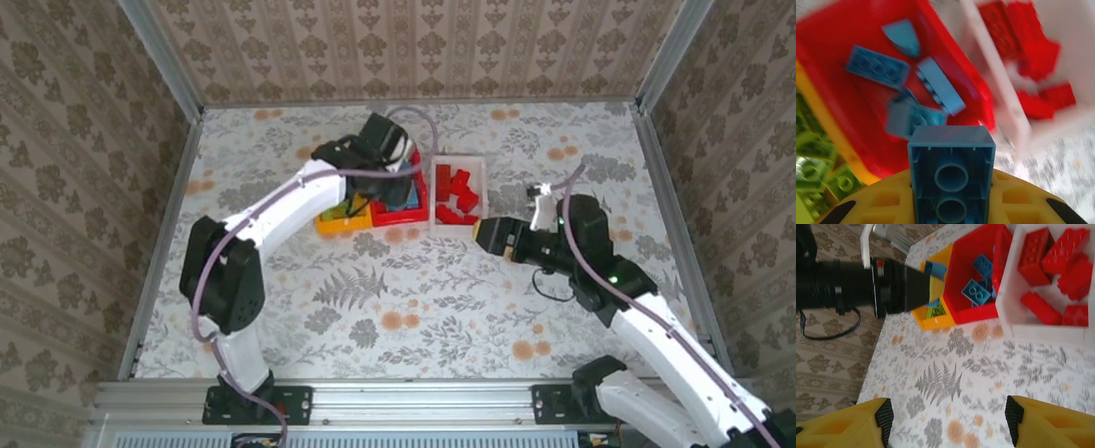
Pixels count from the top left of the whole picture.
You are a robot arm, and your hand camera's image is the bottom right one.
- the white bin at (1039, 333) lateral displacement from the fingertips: right: 0.12 m
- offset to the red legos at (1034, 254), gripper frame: right: 0.13 m, up: 0.07 m, forward: 0.22 m
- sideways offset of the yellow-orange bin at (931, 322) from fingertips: left: 0.03 m
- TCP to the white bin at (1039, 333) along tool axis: 0.15 m
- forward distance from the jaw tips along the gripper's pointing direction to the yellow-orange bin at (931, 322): 0.34 m
